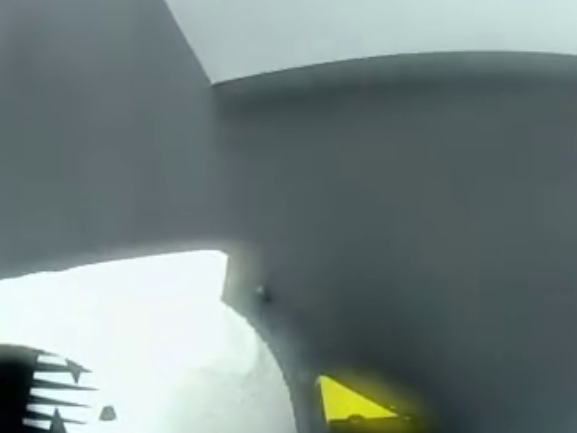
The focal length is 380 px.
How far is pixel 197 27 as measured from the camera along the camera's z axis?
0.168 metres

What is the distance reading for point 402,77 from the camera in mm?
223

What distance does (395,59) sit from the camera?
22.5 centimetres

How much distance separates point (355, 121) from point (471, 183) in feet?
0.267

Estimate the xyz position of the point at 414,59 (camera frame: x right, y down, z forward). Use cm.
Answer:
(8.3, -10.5, 22.4)

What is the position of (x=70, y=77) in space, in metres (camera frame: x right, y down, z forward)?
(-0.172, -0.113, 0.246)

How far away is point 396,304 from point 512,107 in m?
0.156

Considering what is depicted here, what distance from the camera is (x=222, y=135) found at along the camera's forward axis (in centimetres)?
22.7

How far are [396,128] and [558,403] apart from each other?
0.224 meters

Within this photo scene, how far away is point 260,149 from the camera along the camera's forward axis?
0.736ft

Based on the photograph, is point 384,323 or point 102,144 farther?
point 102,144

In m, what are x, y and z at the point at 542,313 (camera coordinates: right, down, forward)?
(0.167, 0.061, 0.199)

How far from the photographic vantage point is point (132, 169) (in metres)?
0.230

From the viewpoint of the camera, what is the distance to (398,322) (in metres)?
0.207

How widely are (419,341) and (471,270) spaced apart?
0.053m

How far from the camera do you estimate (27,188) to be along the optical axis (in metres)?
0.238

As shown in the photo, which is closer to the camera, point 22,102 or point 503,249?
point 503,249

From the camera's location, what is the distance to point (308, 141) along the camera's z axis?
22.3 cm

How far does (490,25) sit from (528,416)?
0.848 feet

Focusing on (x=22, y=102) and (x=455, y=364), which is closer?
(x=455, y=364)

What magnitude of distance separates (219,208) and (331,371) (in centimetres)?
11.8
